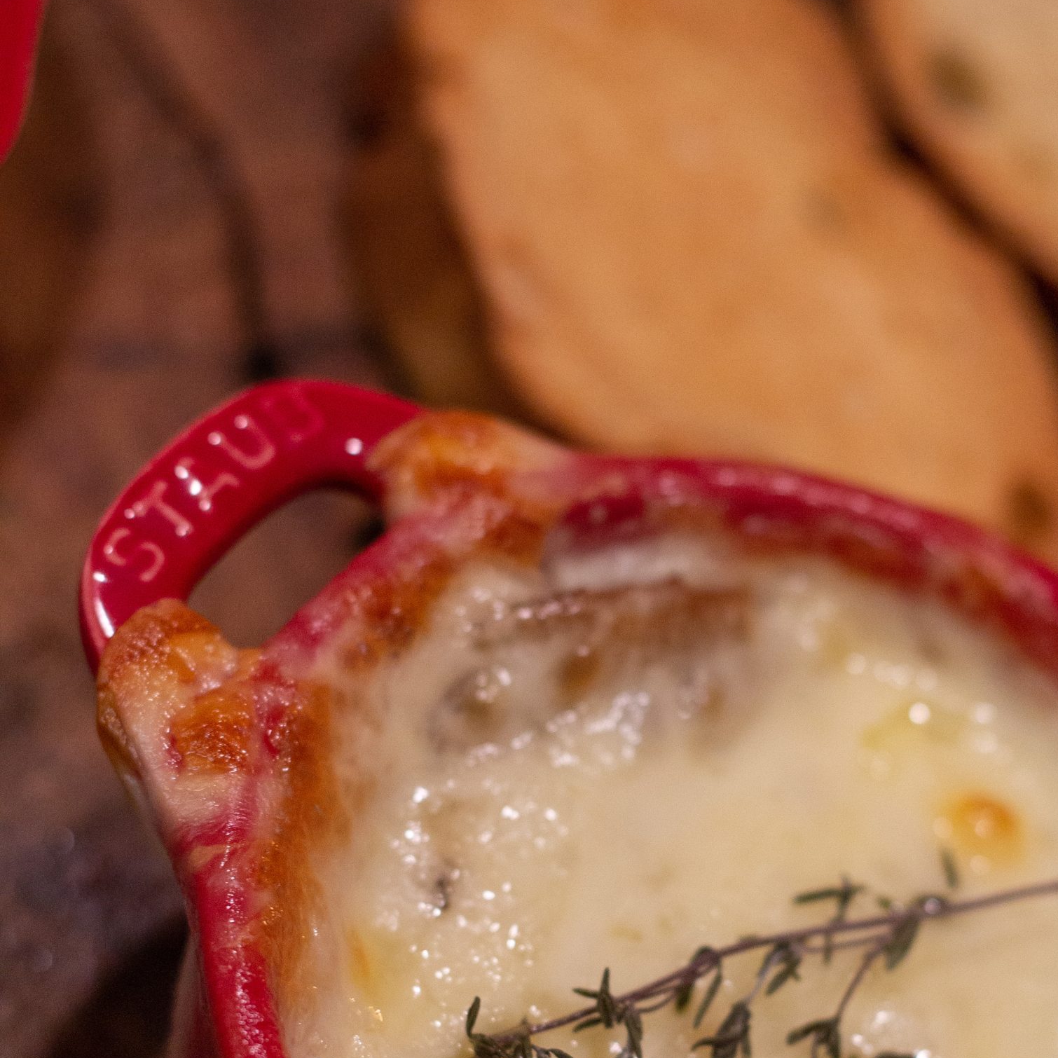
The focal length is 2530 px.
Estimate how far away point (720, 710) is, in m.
0.276
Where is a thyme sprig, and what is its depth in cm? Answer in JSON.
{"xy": [729, 1031], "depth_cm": 25.3}
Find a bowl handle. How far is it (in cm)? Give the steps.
Position in the image: (226, 489)
Opposite edges: (79, 597), (370, 389)
Apparent size = √((370 - 79)² + (597 - 389)²) = 358 px
Actual size ≈ 3.6 cm
Depth = focal length × actual size / apparent size = 2530 × 3.6 / 358 = 25.4 cm
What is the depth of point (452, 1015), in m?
0.247
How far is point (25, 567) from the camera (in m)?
0.324
